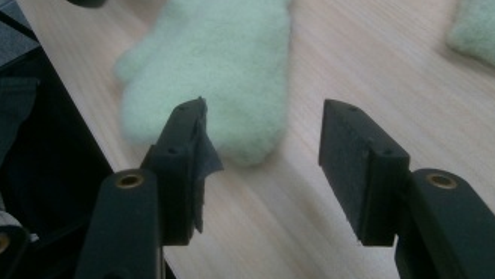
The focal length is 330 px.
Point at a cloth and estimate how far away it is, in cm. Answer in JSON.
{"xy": [224, 50], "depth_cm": 13.7}
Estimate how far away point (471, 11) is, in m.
0.144
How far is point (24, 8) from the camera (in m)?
0.198
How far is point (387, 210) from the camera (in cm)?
6.4
